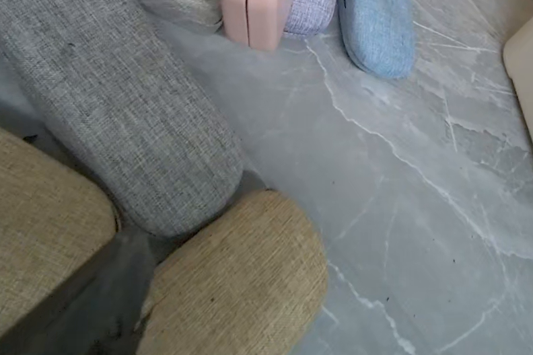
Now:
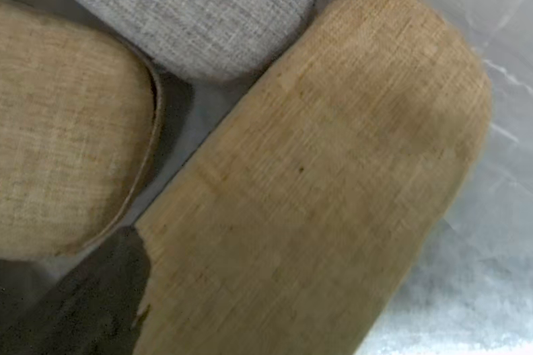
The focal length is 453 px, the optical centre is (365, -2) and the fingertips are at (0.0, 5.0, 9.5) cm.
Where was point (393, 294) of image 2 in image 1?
out of view
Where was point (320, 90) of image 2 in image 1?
[233, 250]
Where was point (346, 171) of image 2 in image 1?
[238, 306]
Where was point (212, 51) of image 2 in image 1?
[170, 212]
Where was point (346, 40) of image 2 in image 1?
[253, 221]
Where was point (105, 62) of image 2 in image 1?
[100, 206]
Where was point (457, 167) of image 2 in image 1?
[302, 319]
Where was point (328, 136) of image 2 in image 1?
[232, 281]
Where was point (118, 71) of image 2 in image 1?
[106, 214]
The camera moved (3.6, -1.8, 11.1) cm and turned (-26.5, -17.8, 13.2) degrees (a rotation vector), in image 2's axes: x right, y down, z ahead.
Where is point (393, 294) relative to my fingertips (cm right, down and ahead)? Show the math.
In image 1: out of view, so can't triangulate
Estimated depth ≈ 11.7 cm
Right of the camera ≈ 0.7 cm
Down from the camera ≈ 7.2 cm
Offset = (right, down, depth) − fingertips = (0.7, 7.2, 11.7) − (0.0, 5.0, 9.5) = (0.7, 2.2, 2.2) cm
Between the fingers? no
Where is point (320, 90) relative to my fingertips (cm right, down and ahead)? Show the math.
In image 1: (233, 250)
Lens distortion: small
With the camera's turn undone = (233, 250) rotated by (26.5, 17.8, -13.2) degrees = (415, 20)
Disparity in x = 415 − 320 = 95 px
Pixels from centre = 415 − 365 = 50 px
Depth = (focal length × move right − pixels from centre × move ahead) / disparity = (453 × 3.6 − 50 × 11.1) / 95 = (1630.8 − 555) / 95 = 1075.8 / 95 = 11.3 cm
Right of the camera = (x − centre x) × depth / focal length = (320 − 365) × 11.3 / 453 = -1.1 cm
Down from the camera = (y − centre y) × depth / focal length = (90 − (-2)) × 11.3 / 453 = 2.3 cm
Offset = (right, down, depth) − fingertips = (-1.1, 2.3, 11.3) − (0.0, 5.0, 9.5) = (-1.1, -2.7, 1.8) cm
Between the fingers? no
